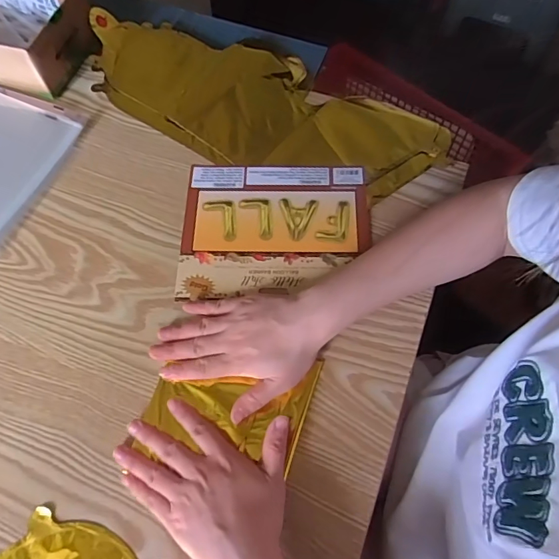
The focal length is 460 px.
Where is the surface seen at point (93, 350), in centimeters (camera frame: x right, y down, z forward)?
(-17.5, 6.7, 43.5)

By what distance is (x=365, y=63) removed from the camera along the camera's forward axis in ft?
3.472

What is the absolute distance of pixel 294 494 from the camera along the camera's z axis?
383 millimetres

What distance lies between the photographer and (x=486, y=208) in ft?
1.363

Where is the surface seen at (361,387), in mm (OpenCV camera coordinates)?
(74, 98, 421)

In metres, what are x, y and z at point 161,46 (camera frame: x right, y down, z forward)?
(-0.153, -0.303, 0.601)

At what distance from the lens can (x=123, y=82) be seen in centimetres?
57.7

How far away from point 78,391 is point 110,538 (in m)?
0.126

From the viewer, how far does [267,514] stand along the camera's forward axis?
34.4cm

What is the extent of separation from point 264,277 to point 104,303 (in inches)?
6.27

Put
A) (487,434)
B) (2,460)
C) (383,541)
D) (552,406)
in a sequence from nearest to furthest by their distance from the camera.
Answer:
(552,406) → (487,434) → (2,460) → (383,541)

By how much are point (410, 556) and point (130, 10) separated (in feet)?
2.404

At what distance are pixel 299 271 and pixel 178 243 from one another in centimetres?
13.1

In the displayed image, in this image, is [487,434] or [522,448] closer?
[522,448]

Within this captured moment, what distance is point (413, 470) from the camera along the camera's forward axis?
0.461 meters

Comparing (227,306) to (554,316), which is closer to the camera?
(554,316)

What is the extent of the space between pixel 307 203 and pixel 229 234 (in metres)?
0.092

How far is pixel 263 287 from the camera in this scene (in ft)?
1.520

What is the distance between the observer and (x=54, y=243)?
484mm

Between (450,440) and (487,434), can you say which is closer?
(487,434)

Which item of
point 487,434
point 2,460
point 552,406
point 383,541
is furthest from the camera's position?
point 383,541

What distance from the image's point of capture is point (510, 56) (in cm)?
184.3

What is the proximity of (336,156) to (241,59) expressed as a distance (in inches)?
7.16
